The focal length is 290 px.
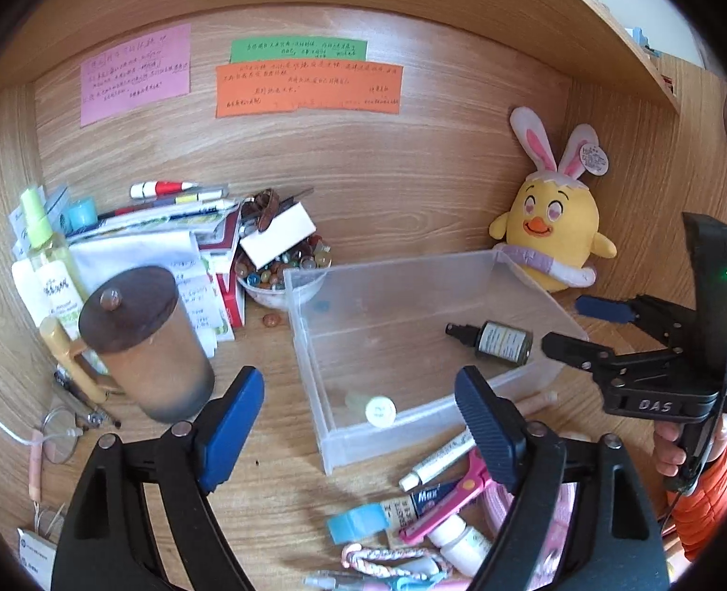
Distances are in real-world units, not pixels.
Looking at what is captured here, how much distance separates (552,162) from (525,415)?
14.03 inches

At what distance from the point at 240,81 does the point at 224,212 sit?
0.509 ft

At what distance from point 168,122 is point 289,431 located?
1.088 ft

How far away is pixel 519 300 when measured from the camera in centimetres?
30.4

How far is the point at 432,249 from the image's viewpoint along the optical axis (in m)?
0.44

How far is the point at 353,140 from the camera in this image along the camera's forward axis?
0.997 feet

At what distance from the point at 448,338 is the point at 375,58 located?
0.33 metres

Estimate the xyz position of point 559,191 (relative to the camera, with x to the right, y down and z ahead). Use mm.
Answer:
(269, -142, 313)

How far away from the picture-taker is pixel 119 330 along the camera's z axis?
13.6 cm

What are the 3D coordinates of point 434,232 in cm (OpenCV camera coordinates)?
(10.7, -9.5, 42.1)

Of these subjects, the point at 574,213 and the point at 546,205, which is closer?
the point at 574,213

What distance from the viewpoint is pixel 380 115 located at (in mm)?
293

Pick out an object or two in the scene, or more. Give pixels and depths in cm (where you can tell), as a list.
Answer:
- clear plastic bin (308, 347)
- pale yellow-green tube (377, 409)
- brown lidded mug (143, 338): 14.3 cm
- dark green spray bottle (494, 340): 25.1 cm

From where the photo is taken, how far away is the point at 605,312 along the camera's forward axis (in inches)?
7.01

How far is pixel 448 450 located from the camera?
19.8 centimetres

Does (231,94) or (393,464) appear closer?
(393,464)

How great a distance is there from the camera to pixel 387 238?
1.314 ft
